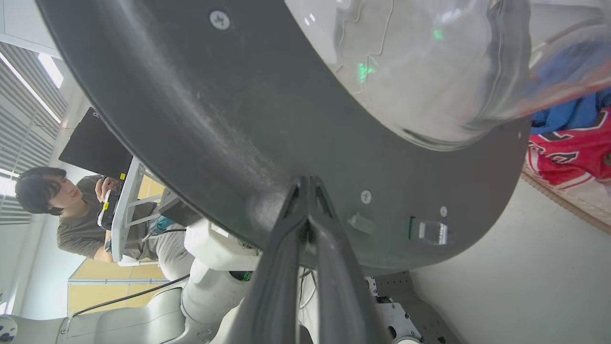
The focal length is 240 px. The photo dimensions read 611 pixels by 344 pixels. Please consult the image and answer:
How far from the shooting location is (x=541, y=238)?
43.0 cm

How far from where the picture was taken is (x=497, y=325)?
0.450 m

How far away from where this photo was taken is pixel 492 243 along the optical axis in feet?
1.629

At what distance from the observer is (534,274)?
0.428m

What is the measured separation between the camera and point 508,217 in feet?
1.581

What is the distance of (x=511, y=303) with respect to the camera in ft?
1.453
